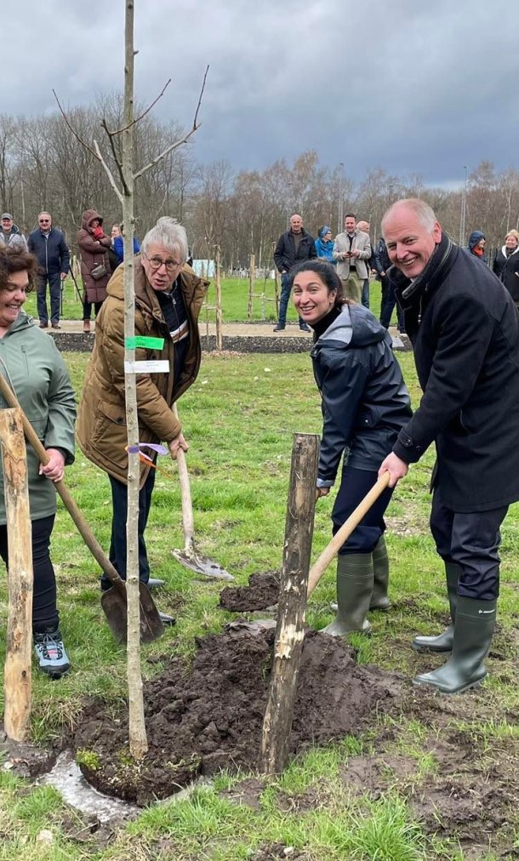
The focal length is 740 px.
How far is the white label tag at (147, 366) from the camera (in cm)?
276.8
